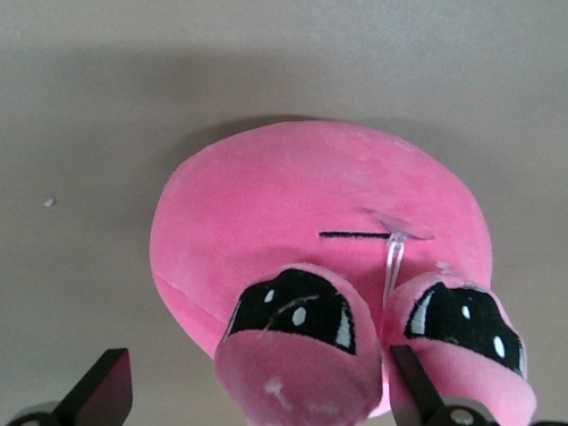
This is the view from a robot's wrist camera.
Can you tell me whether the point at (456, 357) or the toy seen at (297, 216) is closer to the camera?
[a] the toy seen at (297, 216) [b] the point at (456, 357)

b

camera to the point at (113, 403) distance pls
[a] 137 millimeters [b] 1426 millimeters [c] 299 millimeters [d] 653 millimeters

a

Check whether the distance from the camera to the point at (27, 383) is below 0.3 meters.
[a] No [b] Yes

a

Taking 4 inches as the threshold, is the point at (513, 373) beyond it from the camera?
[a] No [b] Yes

b

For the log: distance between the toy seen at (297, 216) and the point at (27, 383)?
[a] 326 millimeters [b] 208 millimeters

a

